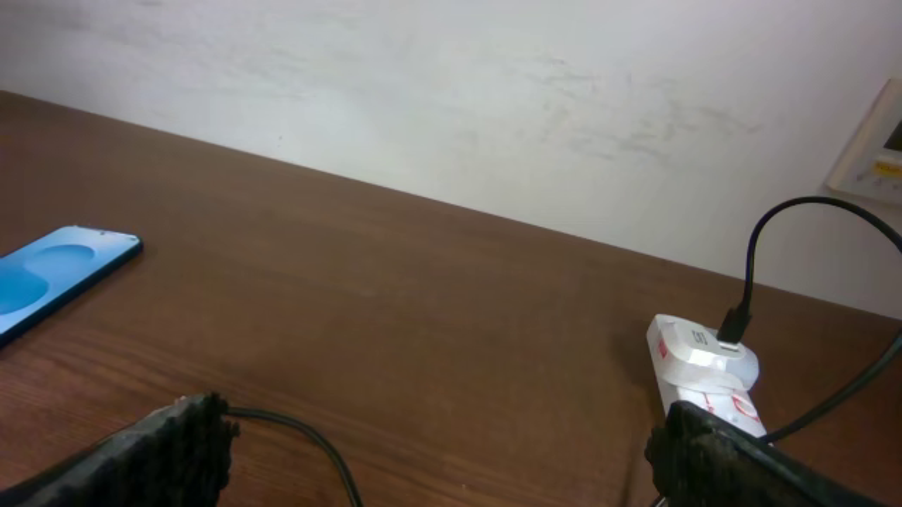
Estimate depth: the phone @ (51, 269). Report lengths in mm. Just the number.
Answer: 356
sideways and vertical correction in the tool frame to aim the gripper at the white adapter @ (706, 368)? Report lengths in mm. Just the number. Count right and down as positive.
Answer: (189, 145)
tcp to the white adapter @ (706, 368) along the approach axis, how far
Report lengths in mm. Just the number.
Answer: 197
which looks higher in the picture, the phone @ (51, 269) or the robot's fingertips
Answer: the phone @ (51, 269)
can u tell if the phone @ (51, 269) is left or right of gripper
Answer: left
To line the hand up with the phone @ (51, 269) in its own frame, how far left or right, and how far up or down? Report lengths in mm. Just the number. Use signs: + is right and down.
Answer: (-313, 89)
